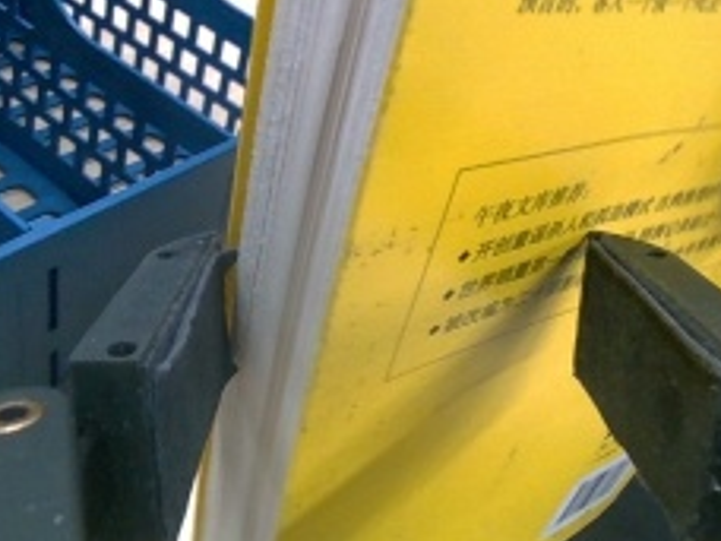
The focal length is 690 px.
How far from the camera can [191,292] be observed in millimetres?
81

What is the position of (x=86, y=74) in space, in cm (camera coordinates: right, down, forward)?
(-11.1, -7.9, 27.0)

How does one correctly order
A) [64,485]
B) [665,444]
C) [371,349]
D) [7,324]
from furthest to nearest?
1. [7,324]
2. [371,349]
3. [665,444]
4. [64,485]

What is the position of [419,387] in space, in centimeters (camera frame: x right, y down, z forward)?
(1.0, 2.0, 12.0)

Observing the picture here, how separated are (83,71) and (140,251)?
4.04 inches

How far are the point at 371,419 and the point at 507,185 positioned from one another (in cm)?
4.6

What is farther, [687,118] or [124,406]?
[687,118]

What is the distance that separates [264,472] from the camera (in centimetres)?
11.7

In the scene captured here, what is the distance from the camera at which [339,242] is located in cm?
8.9

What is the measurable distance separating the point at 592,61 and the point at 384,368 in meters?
0.055

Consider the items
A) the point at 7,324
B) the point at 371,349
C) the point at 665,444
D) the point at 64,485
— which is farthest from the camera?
the point at 7,324

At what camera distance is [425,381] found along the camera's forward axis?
0.393 feet

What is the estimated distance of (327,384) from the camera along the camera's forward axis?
0.340 feet

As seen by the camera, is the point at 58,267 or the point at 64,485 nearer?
the point at 64,485

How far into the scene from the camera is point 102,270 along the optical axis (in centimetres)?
20.3

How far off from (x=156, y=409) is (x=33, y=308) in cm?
13.7

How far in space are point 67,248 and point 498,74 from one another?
5.42 inches

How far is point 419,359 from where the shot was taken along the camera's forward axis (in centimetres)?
11.5

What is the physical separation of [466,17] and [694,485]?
5.7 centimetres

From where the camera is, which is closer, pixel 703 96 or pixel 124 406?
pixel 124 406

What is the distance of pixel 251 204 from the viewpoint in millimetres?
88

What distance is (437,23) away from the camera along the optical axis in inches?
3.00

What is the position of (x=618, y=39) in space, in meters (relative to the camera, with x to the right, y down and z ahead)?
(0.036, -0.032, 0.096)
